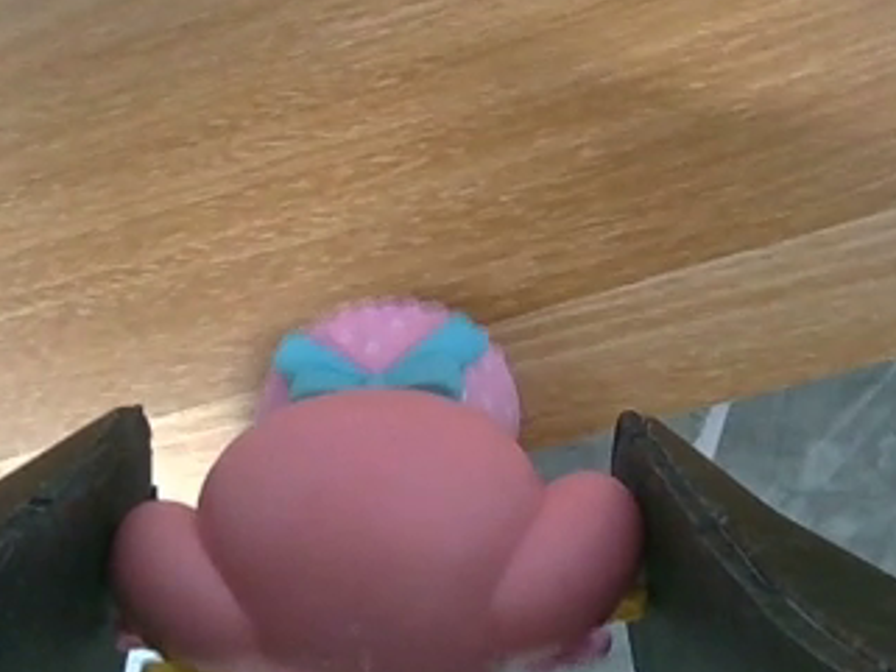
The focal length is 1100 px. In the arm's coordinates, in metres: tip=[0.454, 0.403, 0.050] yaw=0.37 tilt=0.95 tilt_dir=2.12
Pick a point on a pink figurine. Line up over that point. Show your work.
Pink figurine: pixel (378, 561)
Spot straight below the gripper: (380, 425)
Offset right in the image ≈ 0.011 m
Offset up in the image ≈ -0.012 m
Image right, in the arm's axes = (cos(yaw), sin(yaw)) = (cos(0.37), sin(0.37)) = (0.932, 0.362)
Image up, in the arm's axes = (-sin(yaw), cos(yaw)) = (-0.362, 0.932)
Move = offset right * image right + offset up * image up = 0.011 * (0.932, 0.362) + (-0.012) * (-0.362, 0.932) = (0.015, -0.007) m
New position = tip + move = (0.454, 0.403) + (0.015, -0.007) = (0.469, 0.396) m
Distance to move = sqrt(0.015^2 + (-0.007)^2) = 0.017 m
Lined up already (within 0.02 m)? 0.017 < 0.02, so yes
